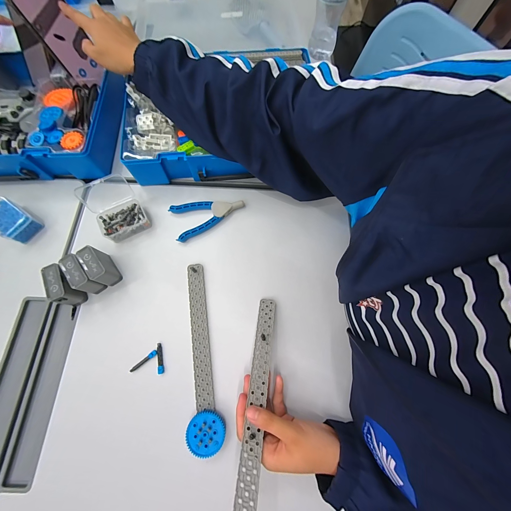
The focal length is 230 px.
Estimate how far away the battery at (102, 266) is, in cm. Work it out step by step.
Edge pixels: (86, 245), (112, 286)
Actual size parallel to the image plane ≈ 7.6 cm
Size in pixels = √((112 - 86)² + (286 - 245)²) = 49 px
Depth = focal length × actual size / size in pixels = 230 × 7.6 / 49 = 35.7 cm
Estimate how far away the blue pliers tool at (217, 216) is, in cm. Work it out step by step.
Edge pixels: (176, 240), (244, 202)
Actual size parallel to the image plane ≈ 14.1 cm
Size in pixels = √((244 - 176)² + (240 - 202)²) = 78 px
Depth = focal length × actual size / size in pixels = 230 × 14.1 / 78 = 41.6 cm
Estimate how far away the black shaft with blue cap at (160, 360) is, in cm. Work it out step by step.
Edge pixels: (159, 343), (161, 374)
Actual size parallel to the image plane ≈ 4.8 cm
Size in pixels = √((161 - 159)² + (374 - 343)²) = 31 px
Depth = focal length × actual size / size in pixels = 230 × 4.8 / 31 = 35.6 cm
